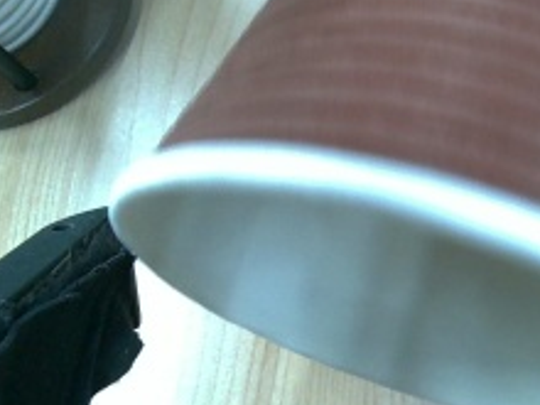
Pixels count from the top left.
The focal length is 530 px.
Q1. Find the depth of pixel [65, 349]. Report lengths in inches. Leave out the unit.
A1. 2.9

Q2. Find the depth of pixel [52, 249]. Report lengths in inches. Leave out the unit.
A2. 3.1

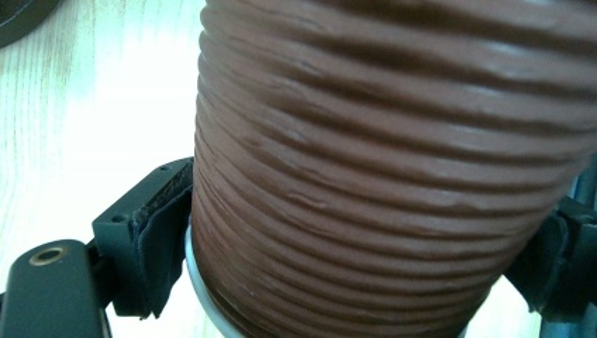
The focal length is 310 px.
Q3. Find the depth of pixel [527, 141]. Report lengths in inches. Leave out the unit.
A3. 1.5

Q4. Find the depth of pixel [461, 45]. Report lengths in inches. Leave out the unit.
A4. 1.3

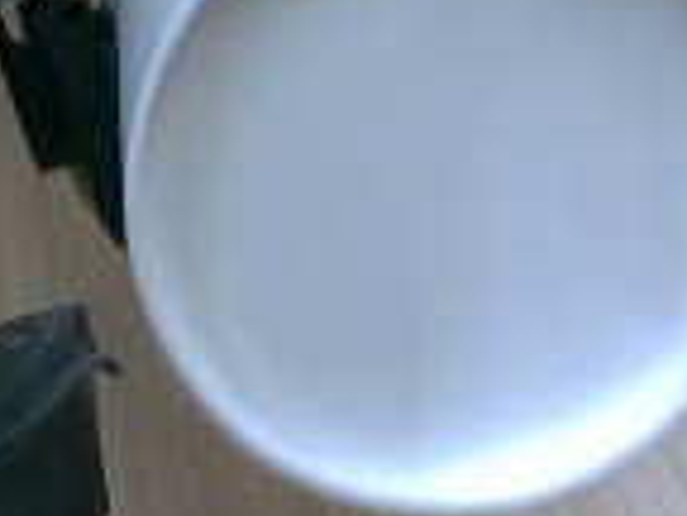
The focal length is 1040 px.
Q5. Find the depth of pixel [541, 265]. Report lengths in inches. Leave out the unit.
A5. 4.4

Q6. Find the depth of pixel [446, 336]. Report lengths in inches. Leave out the unit.
A6. 4.4

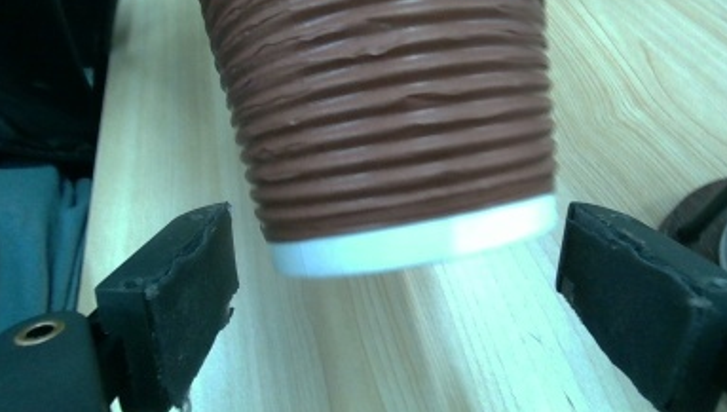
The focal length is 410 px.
Q7. Find the depth of pixel [672, 111]. Report lengths in inches. Leave out the unit.
A7. 8.8

Q8. Find the depth of pixel [109, 213]. Report lengths in inches. Leave out the unit.
A8. 9.4

